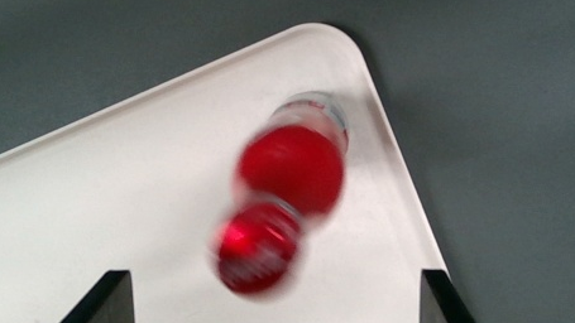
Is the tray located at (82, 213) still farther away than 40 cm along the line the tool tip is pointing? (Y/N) N
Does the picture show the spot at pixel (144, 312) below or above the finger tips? below
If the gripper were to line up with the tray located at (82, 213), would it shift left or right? left
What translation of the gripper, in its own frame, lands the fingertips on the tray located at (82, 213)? 15.0 cm to the left, 4.5 cm down, 19.2 cm forward
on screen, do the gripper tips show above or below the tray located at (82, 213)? below
